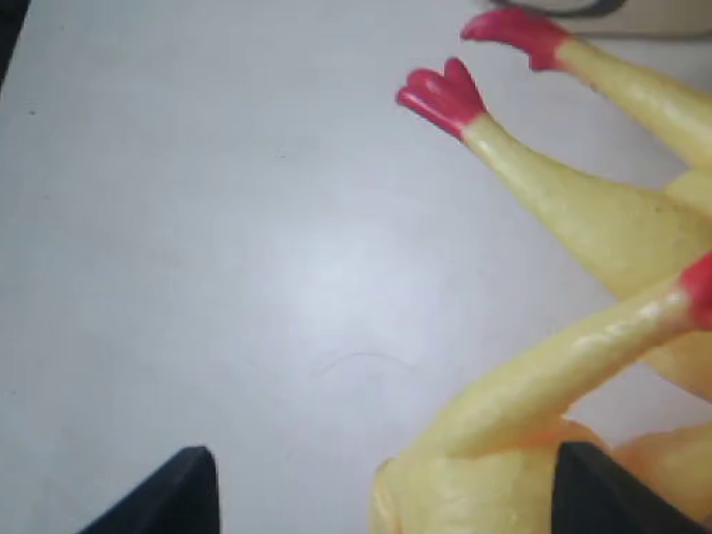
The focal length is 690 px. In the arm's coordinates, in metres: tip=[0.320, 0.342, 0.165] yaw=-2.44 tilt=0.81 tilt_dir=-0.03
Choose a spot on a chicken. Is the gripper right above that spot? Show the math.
Chicken: at (461, 503)
Spot straight below the gripper: (679, 453)
Gap right in the image ≈ -0.031 m
Gap up in the image ≈ -0.012 m
Image right, in the arm's axes = (cos(yaw), sin(yaw)) = (cos(-2.44), sin(-2.44)) = (-0.764, -0.645)
Image up, in the arm's axes = (-sin(yaw), cos(yaw)) = (0.645, -0.764)
Move = gap right × image right + gap up × image up = -0.031 × (-0.764, -0.645) + (-0.012) × (0.645, -0.764) = (0.016, 0.029) m
Goal = tip + move = (0.320, 0.342) + (0.016, 0.029) = (0.336, 0.371) m
Distance to move = √(0.016² + 0.029²) = 0.033 m
Lined up (within 0.02 m)? 0.033 ≥ 0.02, so no
